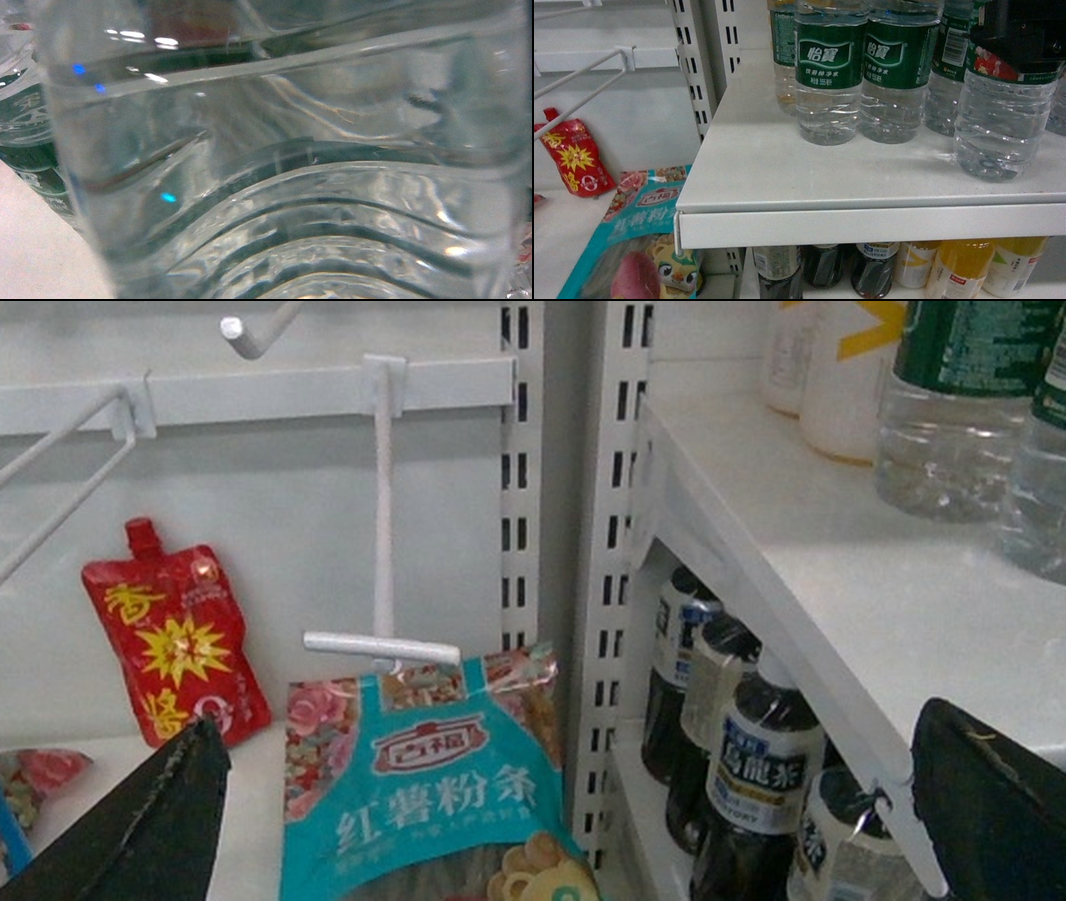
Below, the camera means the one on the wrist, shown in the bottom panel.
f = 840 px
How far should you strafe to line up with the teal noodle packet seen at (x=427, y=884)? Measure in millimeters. left by 40
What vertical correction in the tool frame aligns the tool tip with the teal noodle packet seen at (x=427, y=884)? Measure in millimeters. down by 302
